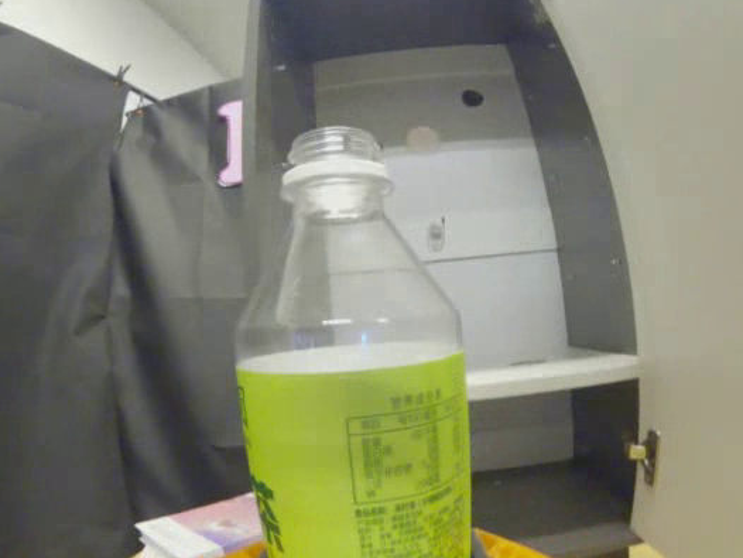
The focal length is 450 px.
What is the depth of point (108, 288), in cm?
48.2
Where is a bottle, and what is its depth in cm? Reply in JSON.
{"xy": [355, 411], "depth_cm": 8.1}
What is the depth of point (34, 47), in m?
0.392
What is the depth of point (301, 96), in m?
0.289
